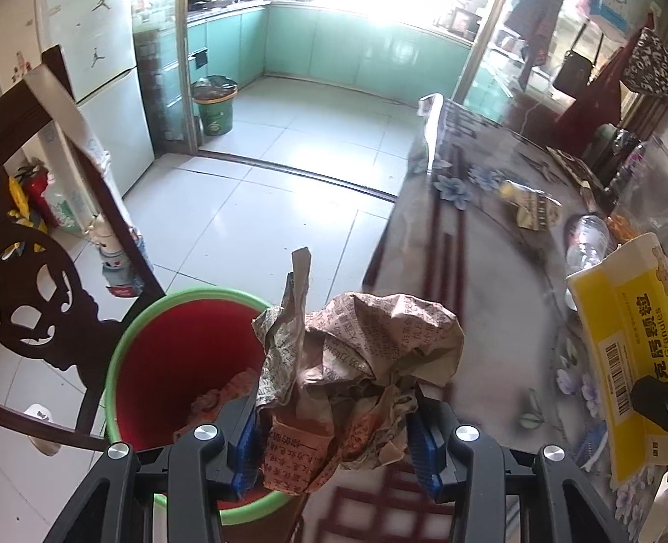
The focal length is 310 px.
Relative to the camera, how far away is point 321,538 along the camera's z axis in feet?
0.494

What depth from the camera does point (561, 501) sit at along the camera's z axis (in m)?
0.039

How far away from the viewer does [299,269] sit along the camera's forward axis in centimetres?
8.2

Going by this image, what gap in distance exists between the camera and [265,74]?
2.331m

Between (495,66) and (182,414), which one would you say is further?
(495,66)

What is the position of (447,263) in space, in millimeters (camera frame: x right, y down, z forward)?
(115, -10, 296)

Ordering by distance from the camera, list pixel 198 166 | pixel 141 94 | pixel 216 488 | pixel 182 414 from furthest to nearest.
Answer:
pixel 198 166 > pixel 141 94 > pixel 182 414 > pixel 216 488

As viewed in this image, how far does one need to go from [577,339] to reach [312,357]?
0.354 m

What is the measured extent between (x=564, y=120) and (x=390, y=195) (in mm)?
931

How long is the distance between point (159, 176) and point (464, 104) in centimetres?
149.9

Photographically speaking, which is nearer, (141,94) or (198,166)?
(141,94)

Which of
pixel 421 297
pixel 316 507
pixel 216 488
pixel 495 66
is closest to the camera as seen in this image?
pixel 216 488

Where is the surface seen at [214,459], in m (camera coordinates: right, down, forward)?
(-0.032, 0.048, 0.064)

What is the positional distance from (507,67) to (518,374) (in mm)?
1137

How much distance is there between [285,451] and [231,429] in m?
0.017

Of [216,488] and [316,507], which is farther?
[316,507]

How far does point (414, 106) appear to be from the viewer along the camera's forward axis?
7.557 ft

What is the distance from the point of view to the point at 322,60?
2.151m

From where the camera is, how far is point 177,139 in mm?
1488

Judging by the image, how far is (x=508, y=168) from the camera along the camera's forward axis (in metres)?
0.459

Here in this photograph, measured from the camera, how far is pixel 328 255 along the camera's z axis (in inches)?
48.09

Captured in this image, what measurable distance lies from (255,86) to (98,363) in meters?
2.484

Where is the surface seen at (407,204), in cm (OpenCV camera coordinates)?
(8.9, -8.4, 36.4)
